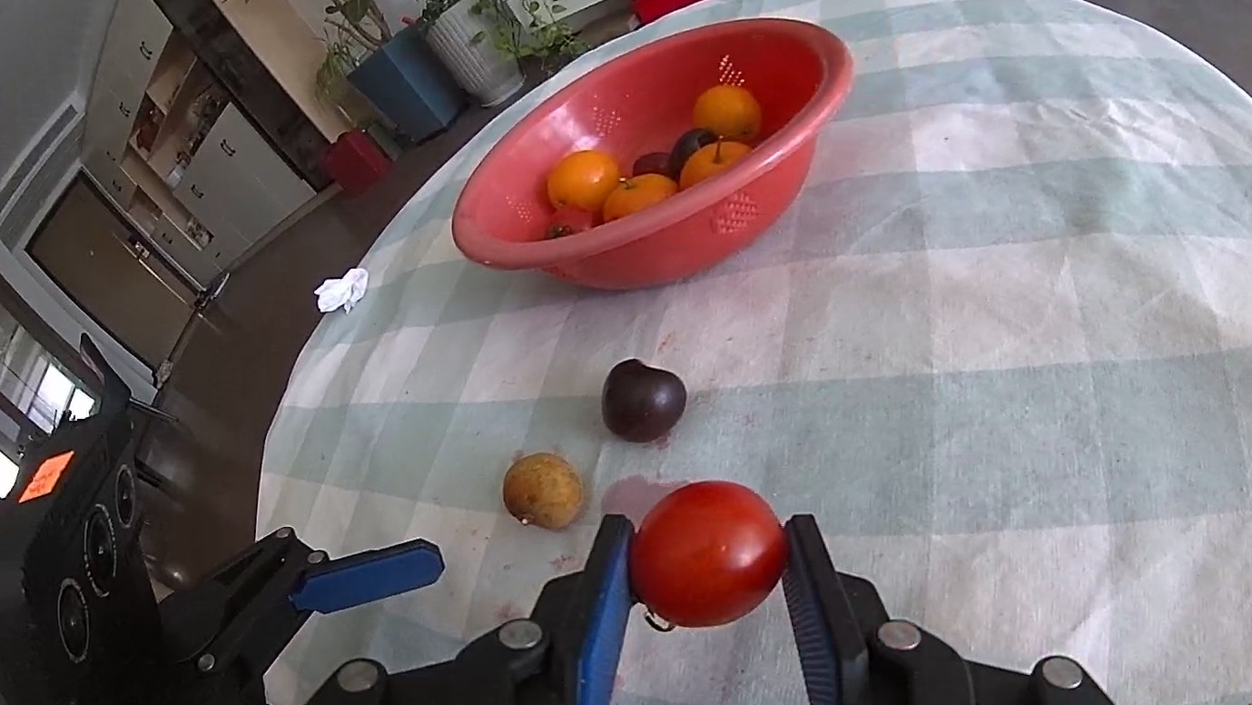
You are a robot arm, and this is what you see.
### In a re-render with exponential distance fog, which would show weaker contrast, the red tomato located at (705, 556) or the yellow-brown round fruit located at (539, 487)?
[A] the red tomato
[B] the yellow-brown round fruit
B

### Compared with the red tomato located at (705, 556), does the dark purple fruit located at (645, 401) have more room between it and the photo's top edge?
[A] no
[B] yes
A

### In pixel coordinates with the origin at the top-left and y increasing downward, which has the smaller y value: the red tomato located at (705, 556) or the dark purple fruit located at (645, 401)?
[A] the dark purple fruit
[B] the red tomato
A

